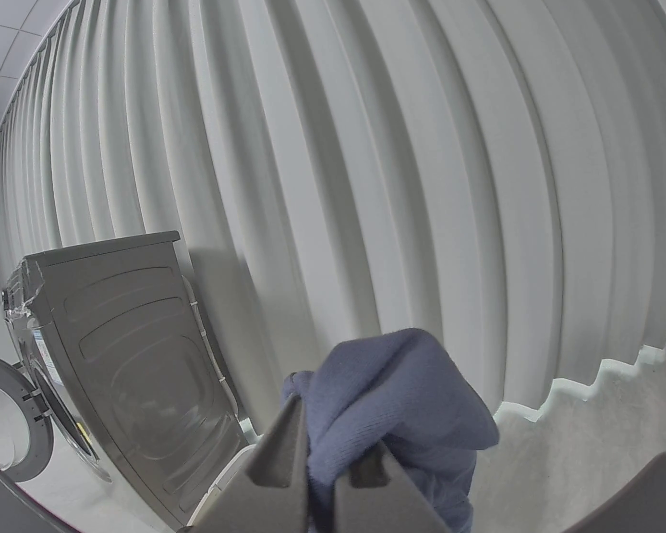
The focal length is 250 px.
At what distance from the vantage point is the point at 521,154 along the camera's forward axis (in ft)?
1.730

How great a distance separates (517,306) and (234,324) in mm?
893

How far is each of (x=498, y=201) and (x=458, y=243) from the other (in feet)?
0.565

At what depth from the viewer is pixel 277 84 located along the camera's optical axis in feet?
1.985

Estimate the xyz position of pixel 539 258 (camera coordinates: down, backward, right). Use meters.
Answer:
(-0.018, -0.570, 0.564)

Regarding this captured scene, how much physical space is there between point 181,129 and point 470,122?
883 millimetres

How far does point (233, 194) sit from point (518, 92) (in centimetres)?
83.7

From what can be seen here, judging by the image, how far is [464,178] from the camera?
564 mm

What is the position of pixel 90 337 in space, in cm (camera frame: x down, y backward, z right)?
(14.2, -34.3, -46.5)

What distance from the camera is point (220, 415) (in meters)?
0.634

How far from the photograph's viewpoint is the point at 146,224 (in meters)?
0.773

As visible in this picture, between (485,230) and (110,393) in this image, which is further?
(485,230)

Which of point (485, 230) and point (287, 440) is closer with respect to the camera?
point (287, 440)

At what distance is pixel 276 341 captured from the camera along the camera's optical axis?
0.753 metres

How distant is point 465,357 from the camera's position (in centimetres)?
68.5

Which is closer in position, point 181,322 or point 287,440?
point 287,440

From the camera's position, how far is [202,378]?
24.02 inches
